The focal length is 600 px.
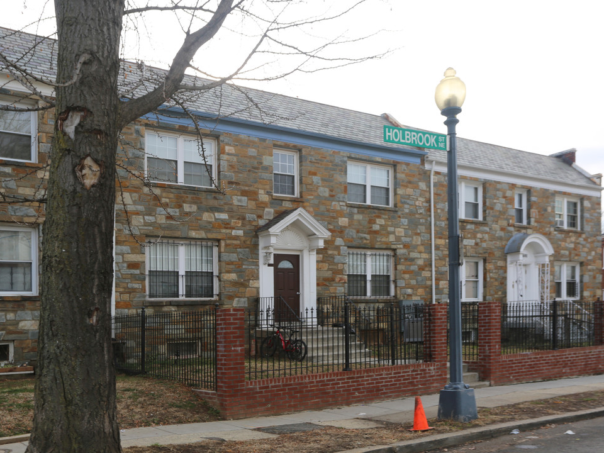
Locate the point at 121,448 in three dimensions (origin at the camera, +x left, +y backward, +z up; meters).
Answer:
(1.82, -5.96, -2.23)

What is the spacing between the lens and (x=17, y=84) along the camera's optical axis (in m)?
13.2

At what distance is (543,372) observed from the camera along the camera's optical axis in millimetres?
14446

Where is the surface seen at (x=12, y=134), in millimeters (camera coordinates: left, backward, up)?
(6422, -13118, 2029)

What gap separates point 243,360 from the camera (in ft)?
31.8

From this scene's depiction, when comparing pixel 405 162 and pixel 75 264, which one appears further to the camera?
pixel 405 162

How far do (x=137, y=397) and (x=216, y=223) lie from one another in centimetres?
635

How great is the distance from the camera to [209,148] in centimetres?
1583

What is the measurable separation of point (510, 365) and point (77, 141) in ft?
36.9

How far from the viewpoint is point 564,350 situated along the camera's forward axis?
49.3 ft

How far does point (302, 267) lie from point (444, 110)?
26.5ft

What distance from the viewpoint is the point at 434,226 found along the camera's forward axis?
20.1m

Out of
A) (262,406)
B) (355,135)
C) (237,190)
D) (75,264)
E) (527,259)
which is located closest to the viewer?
(75,264)

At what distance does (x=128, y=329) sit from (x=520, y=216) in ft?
52.1

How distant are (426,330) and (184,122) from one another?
7971 millimetres

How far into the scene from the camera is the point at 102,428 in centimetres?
574

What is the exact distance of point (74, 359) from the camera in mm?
5669

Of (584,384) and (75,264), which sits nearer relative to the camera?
(75,264)

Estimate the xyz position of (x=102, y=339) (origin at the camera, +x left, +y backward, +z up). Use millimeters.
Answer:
(1968, -5844, -1112)

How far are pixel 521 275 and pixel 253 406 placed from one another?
15240 millimetres

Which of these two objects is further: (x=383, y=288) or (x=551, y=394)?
(x=383, y=288)

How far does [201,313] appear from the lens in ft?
36.8

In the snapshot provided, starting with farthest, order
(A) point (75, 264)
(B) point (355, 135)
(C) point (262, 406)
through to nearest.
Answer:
1. (B) point (355, 135)
2. (C) point (262, 406)
3. (A) point (75, 264)
